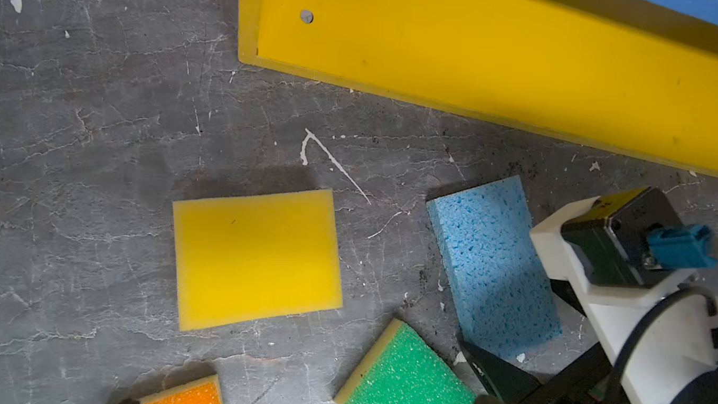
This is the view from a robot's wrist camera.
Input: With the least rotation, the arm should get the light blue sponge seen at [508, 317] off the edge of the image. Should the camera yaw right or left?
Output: Left
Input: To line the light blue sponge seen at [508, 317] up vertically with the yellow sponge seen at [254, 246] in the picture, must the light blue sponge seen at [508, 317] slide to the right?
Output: No
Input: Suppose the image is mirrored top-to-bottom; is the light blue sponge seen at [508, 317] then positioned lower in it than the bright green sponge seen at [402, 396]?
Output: Yes
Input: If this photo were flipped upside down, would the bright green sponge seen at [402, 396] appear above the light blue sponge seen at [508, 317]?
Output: Yes
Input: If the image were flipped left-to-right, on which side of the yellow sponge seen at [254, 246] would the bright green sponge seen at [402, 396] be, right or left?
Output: Left
